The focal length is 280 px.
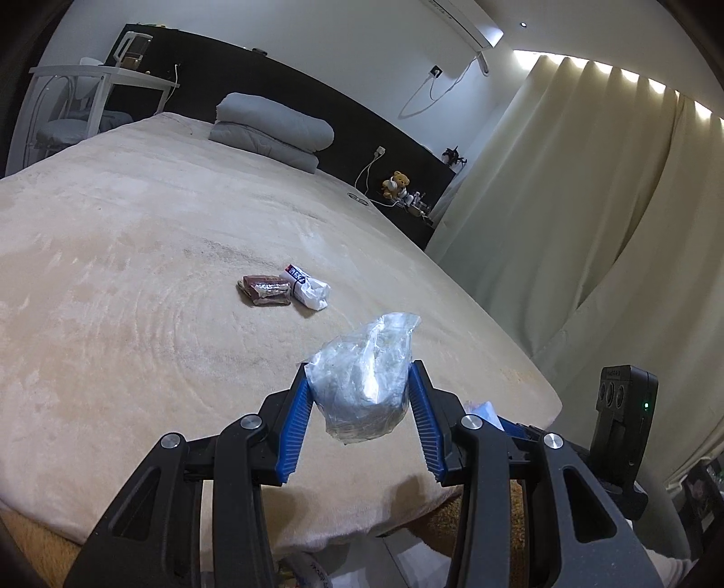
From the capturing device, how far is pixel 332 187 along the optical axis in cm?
145.4

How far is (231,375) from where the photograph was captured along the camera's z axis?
0.236m

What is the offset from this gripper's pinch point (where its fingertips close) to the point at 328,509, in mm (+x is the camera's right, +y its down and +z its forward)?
(-29, 140, 57)

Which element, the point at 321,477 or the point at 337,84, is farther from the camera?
the point at 337,84

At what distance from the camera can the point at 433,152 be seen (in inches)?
85.60

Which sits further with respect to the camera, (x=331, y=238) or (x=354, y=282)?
(x=331, y=238)

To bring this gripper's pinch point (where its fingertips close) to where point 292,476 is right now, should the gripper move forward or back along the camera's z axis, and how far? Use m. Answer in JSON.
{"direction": "forward", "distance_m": 0.064}

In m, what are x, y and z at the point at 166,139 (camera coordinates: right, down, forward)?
(-0.718, -0.593, 0.700)

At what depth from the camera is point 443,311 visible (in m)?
0.709

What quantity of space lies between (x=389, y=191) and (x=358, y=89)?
857 mm

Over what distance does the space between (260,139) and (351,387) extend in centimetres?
148.8

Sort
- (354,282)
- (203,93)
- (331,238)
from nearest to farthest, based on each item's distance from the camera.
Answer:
1. (354,282)
2. (331,238)
3. (203,93)

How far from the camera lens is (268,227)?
50.5cm

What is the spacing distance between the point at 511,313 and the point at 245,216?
1.415 meters

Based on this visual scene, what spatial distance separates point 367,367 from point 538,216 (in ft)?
5.685

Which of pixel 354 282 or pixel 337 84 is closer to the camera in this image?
pixel 354 282

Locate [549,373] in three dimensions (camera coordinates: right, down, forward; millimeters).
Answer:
(935, 361, 1149)

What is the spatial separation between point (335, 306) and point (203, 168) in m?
0.582

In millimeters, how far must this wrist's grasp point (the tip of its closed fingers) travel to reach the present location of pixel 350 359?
29

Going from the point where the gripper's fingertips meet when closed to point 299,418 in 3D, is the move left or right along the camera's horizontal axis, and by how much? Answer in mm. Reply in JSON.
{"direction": "left", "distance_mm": 22}

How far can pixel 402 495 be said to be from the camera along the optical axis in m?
0.235

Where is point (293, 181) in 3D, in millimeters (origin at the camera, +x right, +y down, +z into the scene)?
(-278, -480, 1012)

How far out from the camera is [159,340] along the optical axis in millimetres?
210

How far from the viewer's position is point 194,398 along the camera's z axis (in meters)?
0.196

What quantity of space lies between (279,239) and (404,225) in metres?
1.784

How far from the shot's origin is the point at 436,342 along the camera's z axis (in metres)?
0.539

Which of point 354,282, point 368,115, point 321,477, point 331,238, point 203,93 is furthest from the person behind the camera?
point 368,115
